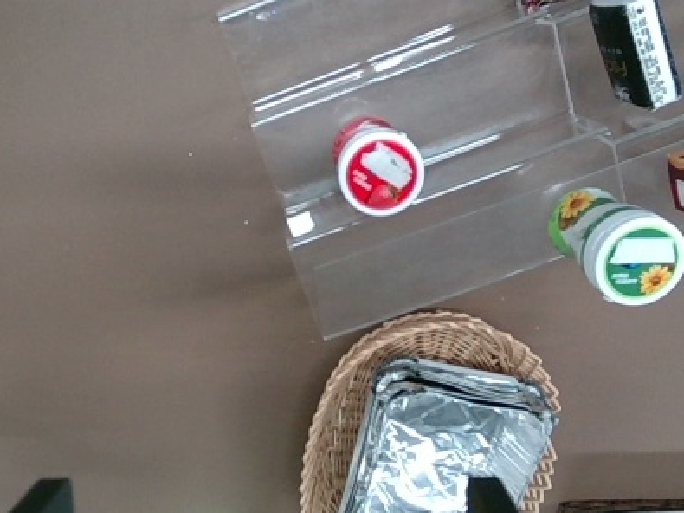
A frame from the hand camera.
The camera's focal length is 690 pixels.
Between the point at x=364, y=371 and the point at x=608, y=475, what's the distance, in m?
My estimate is 0.281 m.

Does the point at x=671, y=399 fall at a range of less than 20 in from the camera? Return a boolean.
false

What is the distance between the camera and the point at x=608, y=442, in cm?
Maybe 69.3 cm.

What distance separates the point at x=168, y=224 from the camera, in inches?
Around 23.4 in.

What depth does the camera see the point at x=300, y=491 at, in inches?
About 26.2 in.

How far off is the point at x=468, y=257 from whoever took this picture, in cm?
Maybe 51.0 cm.

